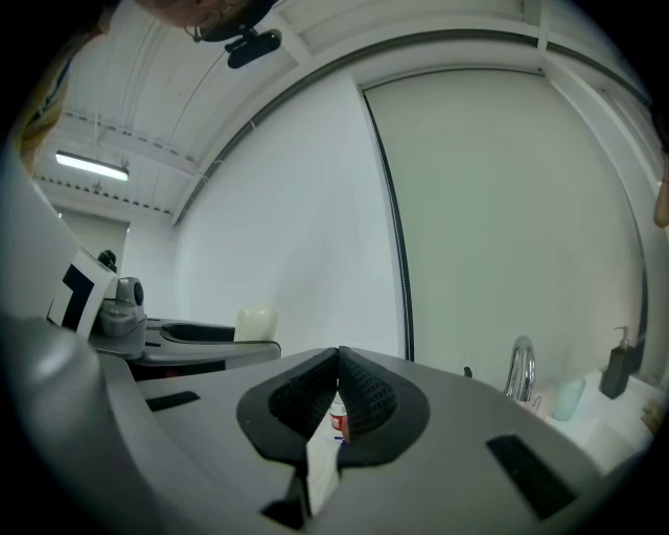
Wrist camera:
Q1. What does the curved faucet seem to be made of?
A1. Shiny chrome metal

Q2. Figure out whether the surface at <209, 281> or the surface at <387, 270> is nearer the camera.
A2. the surface at <387, 270>

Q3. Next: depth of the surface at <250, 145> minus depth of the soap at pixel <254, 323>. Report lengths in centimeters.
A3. 103.9 cm

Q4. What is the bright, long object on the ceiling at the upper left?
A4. It is a lit tube-style ceiling light.

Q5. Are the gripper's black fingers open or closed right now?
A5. The gripper looks closed, with its fingertips touching.

